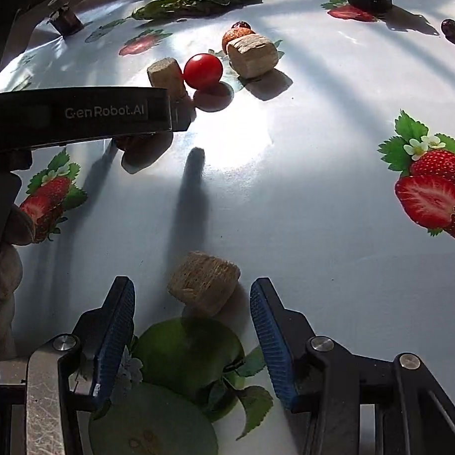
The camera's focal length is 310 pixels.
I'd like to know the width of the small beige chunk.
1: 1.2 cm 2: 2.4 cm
2

